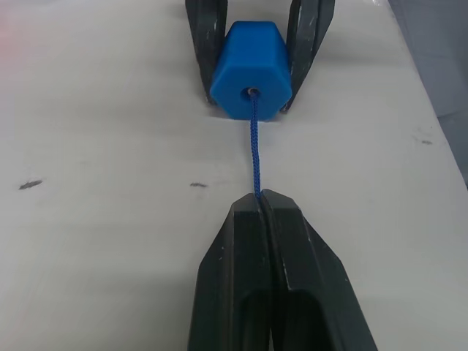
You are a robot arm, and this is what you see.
**To pick up the blue block, how wide is it across? Measure in cm.**
2.9

**What is the depth value of the blue block? Measure in cm.**
10.7

